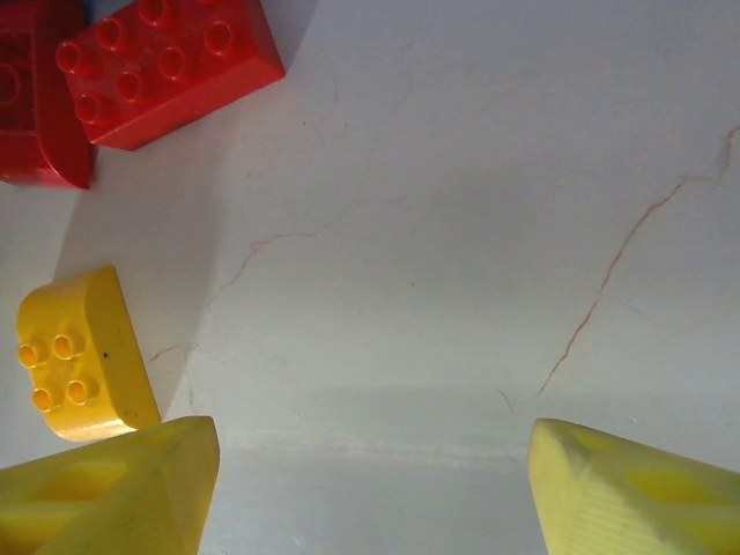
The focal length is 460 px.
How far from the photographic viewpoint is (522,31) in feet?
0.415

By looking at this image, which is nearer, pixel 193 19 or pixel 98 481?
pixel 98 481

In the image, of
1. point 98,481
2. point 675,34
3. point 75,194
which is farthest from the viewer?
point 75,194

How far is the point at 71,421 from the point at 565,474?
0.529ft

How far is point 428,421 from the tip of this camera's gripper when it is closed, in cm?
5.9

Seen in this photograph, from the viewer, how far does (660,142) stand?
0.122 meters

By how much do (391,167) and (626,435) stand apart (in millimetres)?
107

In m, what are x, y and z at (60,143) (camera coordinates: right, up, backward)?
(-0.101, 0.044, -0.148)

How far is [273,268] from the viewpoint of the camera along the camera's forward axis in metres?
0.154

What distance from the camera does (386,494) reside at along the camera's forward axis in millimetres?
155

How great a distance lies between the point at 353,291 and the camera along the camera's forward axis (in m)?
0.148

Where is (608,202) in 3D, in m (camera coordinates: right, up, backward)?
(0.068, 0.021, -0.127)

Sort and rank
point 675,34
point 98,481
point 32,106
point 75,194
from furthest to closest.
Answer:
point 75,194, point 32,106, point 675,34, point 98,481

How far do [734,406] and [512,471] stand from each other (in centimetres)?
6.5

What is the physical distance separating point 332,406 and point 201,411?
0.052 meters

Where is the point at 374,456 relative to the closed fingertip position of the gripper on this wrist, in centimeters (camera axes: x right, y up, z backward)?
(0.1, -2.7, -6.0)

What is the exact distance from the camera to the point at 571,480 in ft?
0.250

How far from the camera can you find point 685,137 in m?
0.121

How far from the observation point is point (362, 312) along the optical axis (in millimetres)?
149

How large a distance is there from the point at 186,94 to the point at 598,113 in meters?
0.118

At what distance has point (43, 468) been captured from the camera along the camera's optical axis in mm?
69

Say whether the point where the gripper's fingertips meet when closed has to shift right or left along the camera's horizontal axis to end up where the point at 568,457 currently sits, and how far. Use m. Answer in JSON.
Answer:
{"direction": "right", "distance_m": 0.033}

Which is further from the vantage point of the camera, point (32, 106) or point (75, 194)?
point (75, 194)

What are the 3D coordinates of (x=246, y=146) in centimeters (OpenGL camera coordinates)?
(-4.0, 4.4, -15.0)

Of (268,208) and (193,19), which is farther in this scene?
(268,208)

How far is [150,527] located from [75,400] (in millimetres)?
108

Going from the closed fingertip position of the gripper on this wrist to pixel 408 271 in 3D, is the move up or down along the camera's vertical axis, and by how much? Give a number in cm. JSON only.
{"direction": "up", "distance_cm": 3.6}
